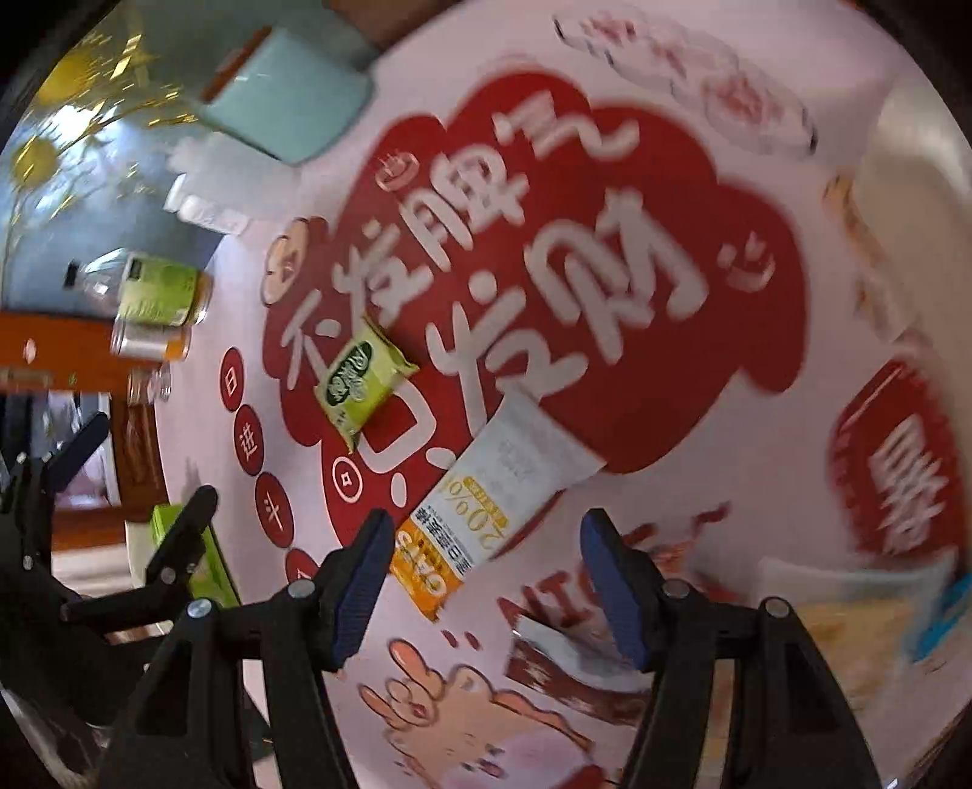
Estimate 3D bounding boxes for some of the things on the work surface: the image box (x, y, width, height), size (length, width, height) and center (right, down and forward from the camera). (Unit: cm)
white and orange snack packet: [391, 390, 213, 231]; [11.2, 4.9, 2.0]; [-0.4, 5.6, 16.5] cm

